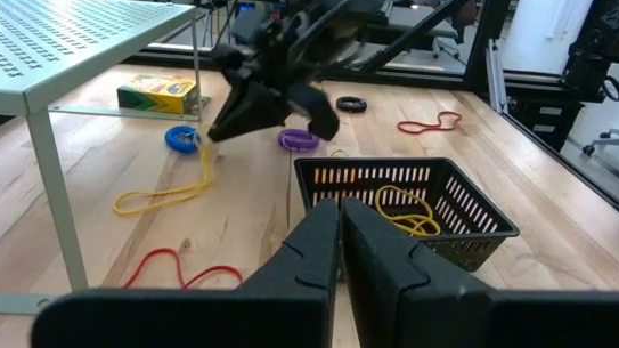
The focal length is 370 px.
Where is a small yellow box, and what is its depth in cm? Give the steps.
Pixel: (162, 95)
Edge pixels: (117, 92), (197, 96)
Span in pixels = √((197 − 117)² + (96 − 92)²) = 80 px
Physical span ≈ 11.2 cm
Depth = focal length × physical span ÷ span in pixels = 370 × 11.2 ÷ 80 = 51.8 cm
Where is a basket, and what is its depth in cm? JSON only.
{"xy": [446, 197], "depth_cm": 35.3}
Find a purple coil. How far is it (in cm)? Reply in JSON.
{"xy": [296, 140], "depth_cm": 47.8}
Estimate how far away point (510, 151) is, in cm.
52.7
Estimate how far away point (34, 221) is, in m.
0.313
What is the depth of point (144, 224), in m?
0.323
